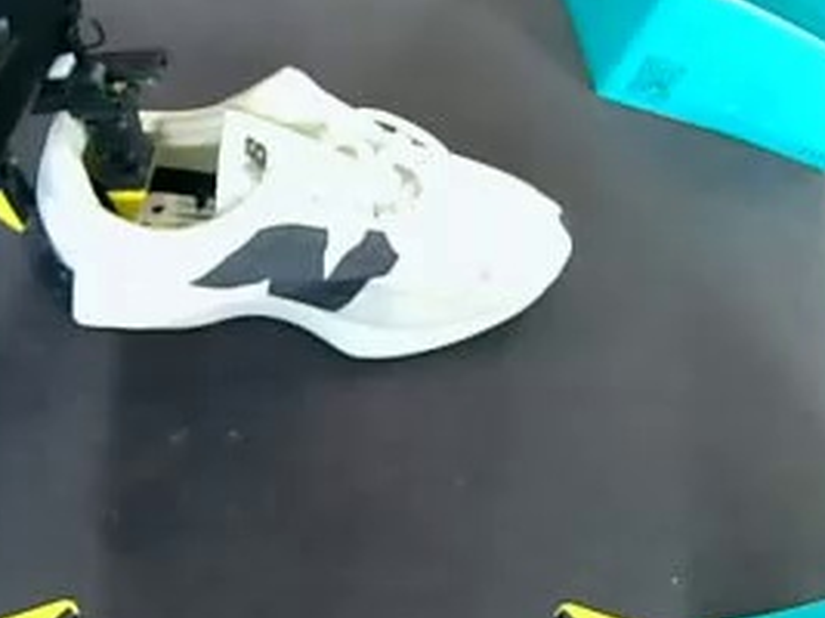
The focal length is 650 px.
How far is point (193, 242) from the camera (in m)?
0.29
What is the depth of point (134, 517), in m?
0.32
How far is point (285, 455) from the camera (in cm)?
33.8
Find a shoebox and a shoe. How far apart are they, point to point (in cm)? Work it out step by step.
Shoebox: pixel (712, 20), depth ≈ 36.4 cm
Shoe: pixel (307, 208), depth ≈ 28.3 cm
Offset in the image plane ≈ 35.3 cm
Depth offset = 36.4 - 28.3 = 8.1 cm
Straight-line distance = √(offset in the image plane² + depth offset²) = √(35.3² + 8.1²) = 36.2 cm
